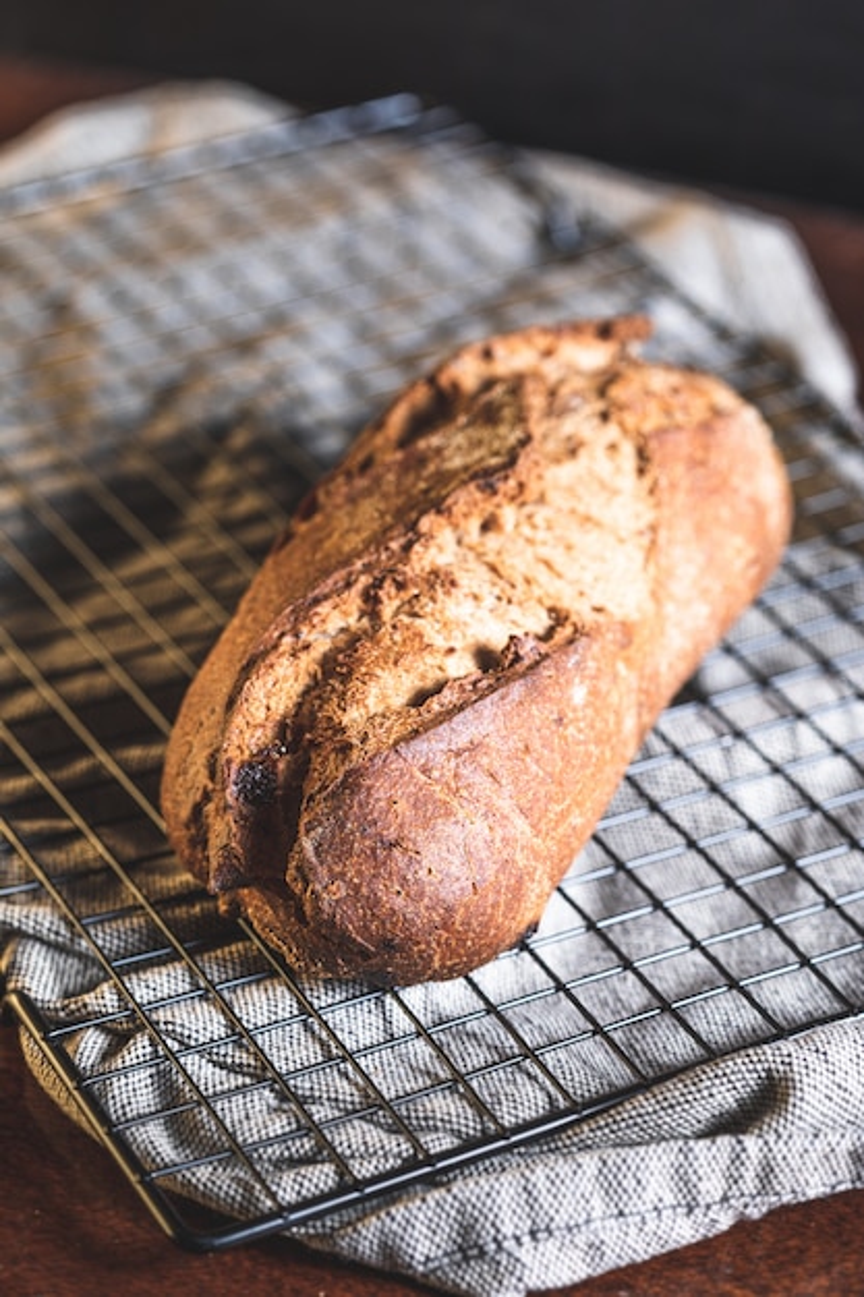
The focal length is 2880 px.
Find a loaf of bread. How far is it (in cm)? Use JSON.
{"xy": [467, 647], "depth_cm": 77.3}
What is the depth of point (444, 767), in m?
0.738
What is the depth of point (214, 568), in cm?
96.2
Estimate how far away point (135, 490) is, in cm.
101.2
